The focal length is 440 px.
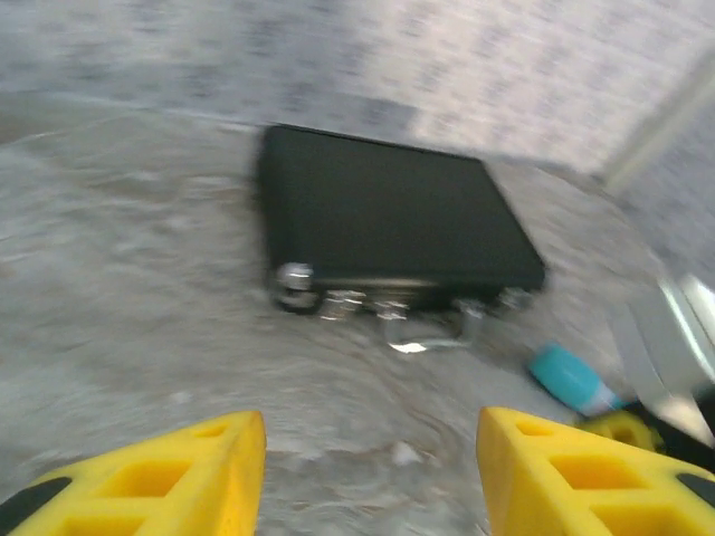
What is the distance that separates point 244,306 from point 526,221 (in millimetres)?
446

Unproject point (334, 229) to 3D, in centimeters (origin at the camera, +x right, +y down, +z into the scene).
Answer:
(-2.5, -3.5, 38.8)

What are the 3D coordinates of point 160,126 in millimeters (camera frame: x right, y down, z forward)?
(-226, -159, 486)

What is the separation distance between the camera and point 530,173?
0.749 meters

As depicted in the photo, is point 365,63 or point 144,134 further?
point 365,63

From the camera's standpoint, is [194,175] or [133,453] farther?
[194,175]

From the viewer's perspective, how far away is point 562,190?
2.487ft

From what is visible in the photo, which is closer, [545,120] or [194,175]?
[194,175]

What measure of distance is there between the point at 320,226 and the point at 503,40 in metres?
0.406

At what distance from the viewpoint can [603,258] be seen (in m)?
0.664

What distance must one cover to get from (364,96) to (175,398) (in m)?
0.449

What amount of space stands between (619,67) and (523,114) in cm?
16.3

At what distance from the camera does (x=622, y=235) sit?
2.409 ft

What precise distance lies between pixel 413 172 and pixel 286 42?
8.33 inches

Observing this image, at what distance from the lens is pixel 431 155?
1.744ft

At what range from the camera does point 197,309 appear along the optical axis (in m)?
0.366

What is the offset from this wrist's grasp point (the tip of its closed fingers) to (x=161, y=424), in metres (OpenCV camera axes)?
(-0.141, 0.073, 0.209)

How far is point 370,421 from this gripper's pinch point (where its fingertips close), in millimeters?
283

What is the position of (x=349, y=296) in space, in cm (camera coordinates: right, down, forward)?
(-1.2, 2.4, 37.3)

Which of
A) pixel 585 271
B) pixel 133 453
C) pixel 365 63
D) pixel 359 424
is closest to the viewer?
pixel 133 453

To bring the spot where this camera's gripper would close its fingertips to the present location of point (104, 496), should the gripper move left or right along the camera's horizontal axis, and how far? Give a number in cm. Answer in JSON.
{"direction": "left", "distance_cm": 3.8}

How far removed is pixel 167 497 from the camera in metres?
0.060

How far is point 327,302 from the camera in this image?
0.372m

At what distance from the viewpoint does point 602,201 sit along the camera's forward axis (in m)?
0.789

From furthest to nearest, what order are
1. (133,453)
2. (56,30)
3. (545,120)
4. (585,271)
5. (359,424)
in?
(545,120) → (585,271) → (56,30) → (359,424) → (133,453)

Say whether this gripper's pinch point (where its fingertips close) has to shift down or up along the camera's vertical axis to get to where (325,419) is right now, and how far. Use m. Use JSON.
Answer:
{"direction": "down", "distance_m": 0.085}

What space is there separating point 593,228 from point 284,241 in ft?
1.847
